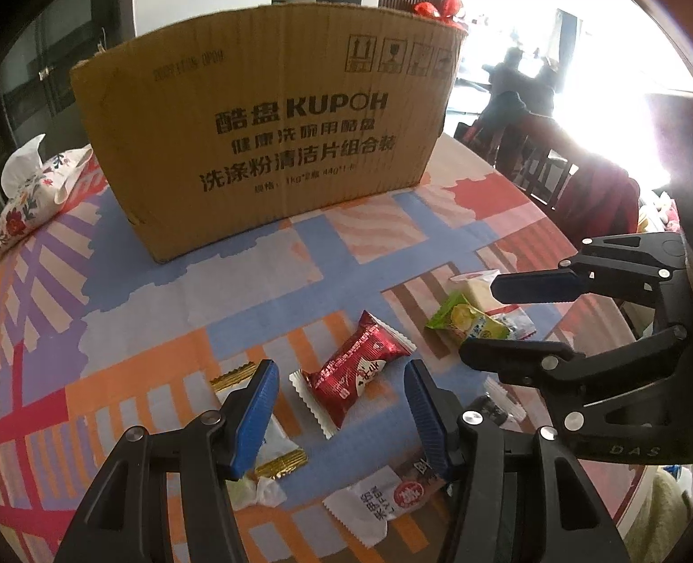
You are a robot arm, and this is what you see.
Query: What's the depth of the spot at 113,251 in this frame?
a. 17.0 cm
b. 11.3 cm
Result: a.
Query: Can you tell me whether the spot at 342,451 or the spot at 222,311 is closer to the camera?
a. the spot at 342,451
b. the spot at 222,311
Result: a.
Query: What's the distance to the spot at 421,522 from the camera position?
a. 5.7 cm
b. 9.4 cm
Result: b.
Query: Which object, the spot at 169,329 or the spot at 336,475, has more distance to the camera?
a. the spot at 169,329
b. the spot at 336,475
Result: a.
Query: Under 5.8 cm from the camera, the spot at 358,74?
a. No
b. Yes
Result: a.
